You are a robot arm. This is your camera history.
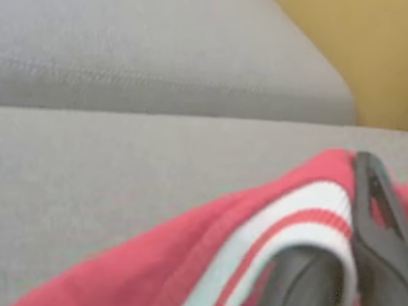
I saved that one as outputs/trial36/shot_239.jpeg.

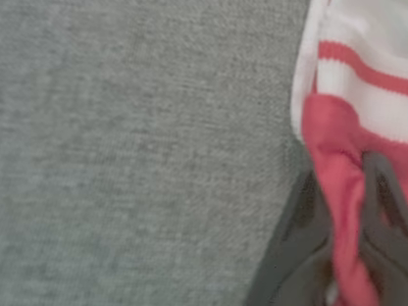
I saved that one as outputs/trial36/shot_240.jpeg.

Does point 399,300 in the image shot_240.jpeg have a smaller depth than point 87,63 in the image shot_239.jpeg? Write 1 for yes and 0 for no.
1

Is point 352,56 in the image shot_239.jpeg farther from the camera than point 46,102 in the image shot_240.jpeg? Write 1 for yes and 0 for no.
1

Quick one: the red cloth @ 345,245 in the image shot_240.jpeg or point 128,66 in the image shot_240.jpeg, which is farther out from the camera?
Point 128,66 in the image shot_240.jpeg

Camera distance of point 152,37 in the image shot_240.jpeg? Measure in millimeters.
110 mm

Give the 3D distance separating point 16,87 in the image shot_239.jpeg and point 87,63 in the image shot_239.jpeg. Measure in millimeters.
72 mm

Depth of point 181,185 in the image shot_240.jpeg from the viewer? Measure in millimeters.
94 mm

